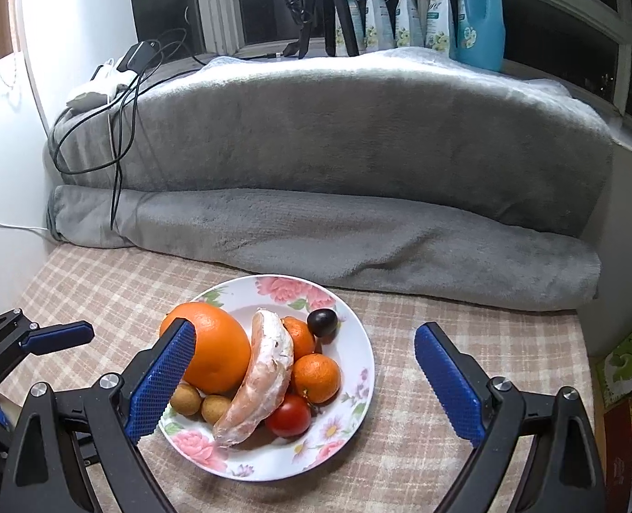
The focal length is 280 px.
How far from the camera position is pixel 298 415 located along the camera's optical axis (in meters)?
0.17

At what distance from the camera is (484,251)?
0.756 feet

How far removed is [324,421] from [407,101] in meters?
0.25

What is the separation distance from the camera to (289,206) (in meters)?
0.28

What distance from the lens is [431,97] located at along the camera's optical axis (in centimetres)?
18.9

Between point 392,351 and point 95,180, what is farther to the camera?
point 95,180

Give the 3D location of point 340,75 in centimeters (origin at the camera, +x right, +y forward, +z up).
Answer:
(2.2, 19.9, 14.9)

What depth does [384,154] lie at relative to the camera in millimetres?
238

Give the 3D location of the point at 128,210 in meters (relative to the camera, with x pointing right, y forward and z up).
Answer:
(-0.256, 0.321, 0.061)

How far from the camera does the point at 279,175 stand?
28.3cm

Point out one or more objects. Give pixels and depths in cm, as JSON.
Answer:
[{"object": "dark grape", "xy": [322, 322], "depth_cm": 21.4}, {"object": "red cherry tomato", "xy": [287, 416], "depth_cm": 16.6}]

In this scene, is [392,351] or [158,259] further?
[158,259]

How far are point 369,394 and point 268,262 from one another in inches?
6.67

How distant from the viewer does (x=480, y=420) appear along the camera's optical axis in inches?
2.39

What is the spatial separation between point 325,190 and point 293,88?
10.8 cm

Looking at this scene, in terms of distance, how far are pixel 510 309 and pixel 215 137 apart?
36.1cm

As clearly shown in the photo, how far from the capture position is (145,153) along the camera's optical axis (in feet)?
0.98

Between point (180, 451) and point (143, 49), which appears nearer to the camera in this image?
point (180, 451)
